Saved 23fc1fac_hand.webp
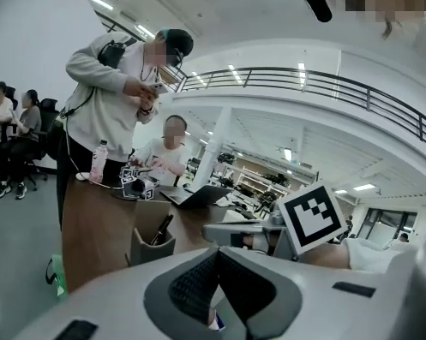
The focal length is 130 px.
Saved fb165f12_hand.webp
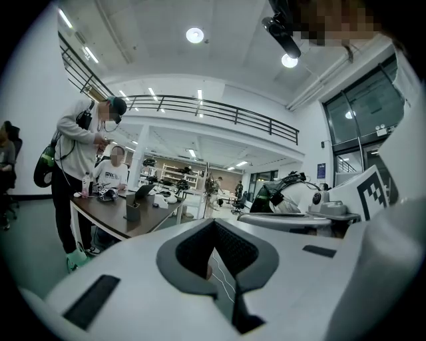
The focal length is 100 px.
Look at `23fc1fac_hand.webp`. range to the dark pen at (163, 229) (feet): 0.9
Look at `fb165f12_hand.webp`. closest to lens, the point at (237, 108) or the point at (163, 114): point at (163, 114)
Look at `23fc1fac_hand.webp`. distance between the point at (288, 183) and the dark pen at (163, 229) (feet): 7.7
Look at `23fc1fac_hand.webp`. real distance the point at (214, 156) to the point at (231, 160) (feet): 1.2
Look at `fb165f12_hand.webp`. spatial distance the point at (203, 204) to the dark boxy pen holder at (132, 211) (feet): 8.9
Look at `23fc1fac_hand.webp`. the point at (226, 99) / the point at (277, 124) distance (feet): 4.4
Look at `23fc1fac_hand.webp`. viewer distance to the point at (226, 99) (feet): 9.3
